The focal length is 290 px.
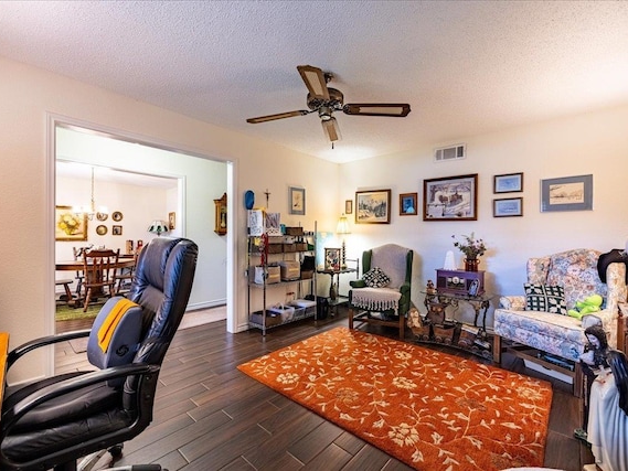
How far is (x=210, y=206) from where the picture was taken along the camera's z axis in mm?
5014

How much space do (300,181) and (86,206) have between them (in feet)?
15.9

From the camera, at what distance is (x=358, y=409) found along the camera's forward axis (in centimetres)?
204

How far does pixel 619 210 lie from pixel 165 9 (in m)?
4.22

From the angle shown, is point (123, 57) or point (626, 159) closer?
point (123, 57)

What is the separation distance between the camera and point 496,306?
3.52 metres

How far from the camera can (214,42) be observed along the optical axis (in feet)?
6.46

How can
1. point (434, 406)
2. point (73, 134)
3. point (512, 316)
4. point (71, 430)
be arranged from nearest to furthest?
1. point (71, 430)
2. point (434, 406)
3. point (512, 316)
4. point (73, 134)

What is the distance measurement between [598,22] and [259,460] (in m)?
3.23

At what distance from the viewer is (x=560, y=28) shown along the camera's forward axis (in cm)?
176

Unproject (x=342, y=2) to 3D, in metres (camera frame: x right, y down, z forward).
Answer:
(0.16, -1.30, 1.61)

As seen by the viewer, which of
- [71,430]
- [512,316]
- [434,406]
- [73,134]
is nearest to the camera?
[71,430]

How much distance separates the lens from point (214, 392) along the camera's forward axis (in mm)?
2288

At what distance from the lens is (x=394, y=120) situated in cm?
322

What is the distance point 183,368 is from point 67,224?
5.35 meters

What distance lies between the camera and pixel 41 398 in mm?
990

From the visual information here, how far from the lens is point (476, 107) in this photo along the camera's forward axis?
287 centimetres

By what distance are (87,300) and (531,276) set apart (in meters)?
6.20

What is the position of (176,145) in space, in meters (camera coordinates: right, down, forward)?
(-1.48, -0.97, 3.14)

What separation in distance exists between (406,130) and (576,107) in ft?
5.38

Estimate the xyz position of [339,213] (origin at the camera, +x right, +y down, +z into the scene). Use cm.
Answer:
(47, -40, 525)

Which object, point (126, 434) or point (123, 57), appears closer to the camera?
point (126, 434)
